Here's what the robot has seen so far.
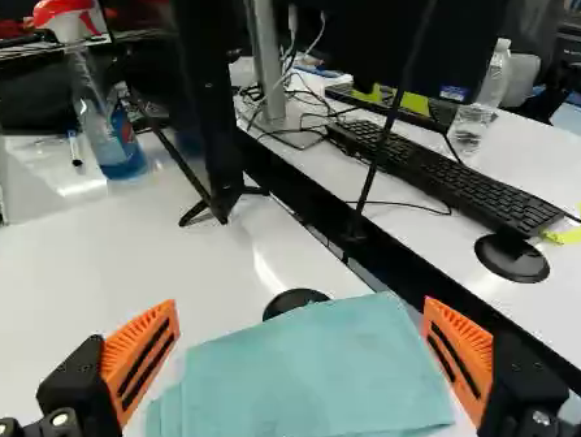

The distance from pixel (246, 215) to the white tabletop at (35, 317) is 29cm.
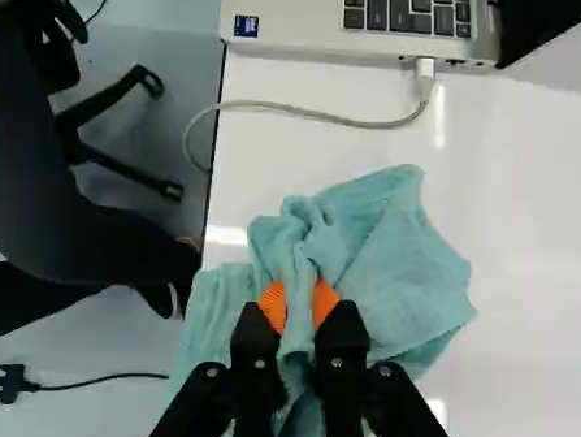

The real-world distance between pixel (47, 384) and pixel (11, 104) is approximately 89cm.
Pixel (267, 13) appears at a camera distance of 25cm.
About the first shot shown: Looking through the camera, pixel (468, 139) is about 59cm away.
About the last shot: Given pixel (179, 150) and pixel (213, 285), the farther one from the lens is pixel (179, 150).
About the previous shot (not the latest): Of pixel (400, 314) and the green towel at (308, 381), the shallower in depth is the green towel at (308, 381).
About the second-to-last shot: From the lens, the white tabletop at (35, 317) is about 35cm away.
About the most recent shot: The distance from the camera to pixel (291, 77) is 25cm.
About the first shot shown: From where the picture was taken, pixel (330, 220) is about 51cm away.
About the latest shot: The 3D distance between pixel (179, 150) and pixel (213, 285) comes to 96cm.
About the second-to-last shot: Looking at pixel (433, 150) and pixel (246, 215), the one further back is pixel (433, 150).
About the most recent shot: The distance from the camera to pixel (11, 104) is 43cm.
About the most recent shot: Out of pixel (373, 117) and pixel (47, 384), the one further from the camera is pixel (47, 384).
